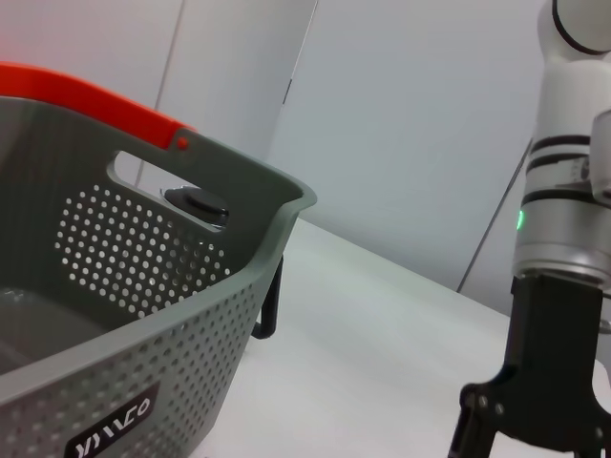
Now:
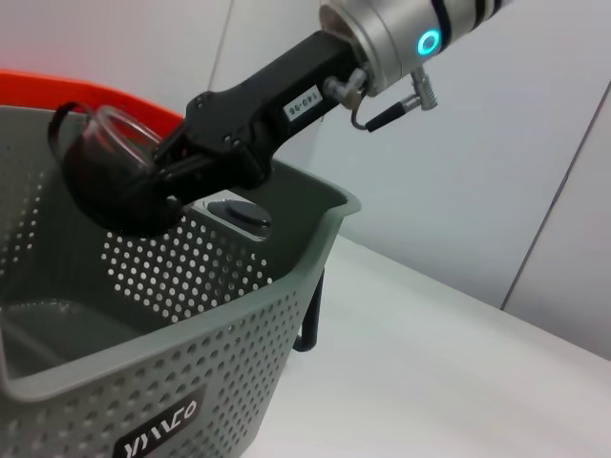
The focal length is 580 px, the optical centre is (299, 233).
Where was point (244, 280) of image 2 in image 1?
[202, 270]
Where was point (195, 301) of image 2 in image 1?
[152, 291]
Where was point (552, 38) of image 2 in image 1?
[509, 25]
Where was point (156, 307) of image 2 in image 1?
[112, 297]
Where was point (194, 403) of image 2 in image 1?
[147, 400]
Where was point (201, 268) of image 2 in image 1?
[158, 258]
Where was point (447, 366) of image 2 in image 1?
[403, 349]
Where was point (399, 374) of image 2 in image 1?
[356, 358]
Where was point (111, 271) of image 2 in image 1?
[65, 260]
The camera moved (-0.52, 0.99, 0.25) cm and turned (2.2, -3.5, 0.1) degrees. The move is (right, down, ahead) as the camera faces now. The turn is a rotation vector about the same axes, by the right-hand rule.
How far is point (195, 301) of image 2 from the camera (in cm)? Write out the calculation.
Match in image 1: (152, 291)
Lens distortion: small
Corrected for the turn = (152, 291) rotated by (-2.2, 3.5, -0.1) degrees = (189, 313)
Shift in y = 313 − 301 = 12 px
Pixels from centre = 313 − 233 = 80 px
Depth = (focal length × move down − pixels from centre × move ahead) / shift = (580 × 0.99 − 80 × 0.25) / 12 = (574.2 − 20) / 12 = 554.2 / 12 = 46.2 cm
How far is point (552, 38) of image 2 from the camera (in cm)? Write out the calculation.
Match in image 1: (509, 25)
Lens distortion: small
Corrected for the turn = (509, 25) rotated by (-2.2, 3.5, -0.1) degrees = (547, 45)
Shift in y = 45 − 38 = 7 px, too small to triangulate
Estimated depth ≈ 85.2 cm
